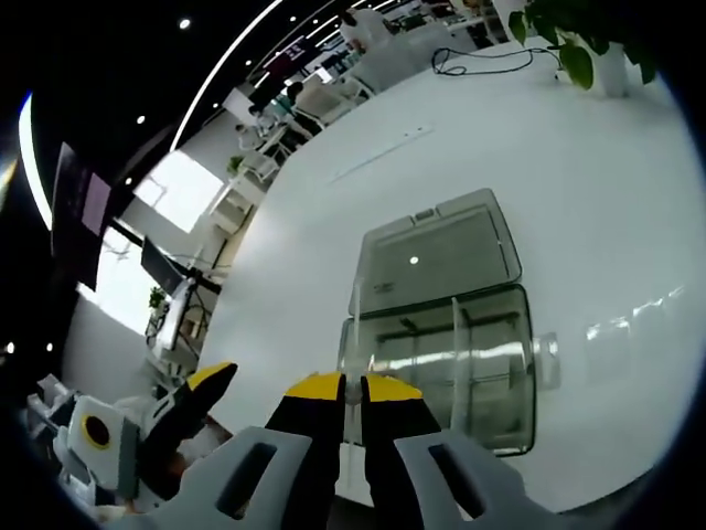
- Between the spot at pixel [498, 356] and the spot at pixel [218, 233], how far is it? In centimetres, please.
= 523.4
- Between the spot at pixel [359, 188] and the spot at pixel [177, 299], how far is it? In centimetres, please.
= 82.4
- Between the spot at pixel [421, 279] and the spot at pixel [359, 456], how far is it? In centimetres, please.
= 18.6
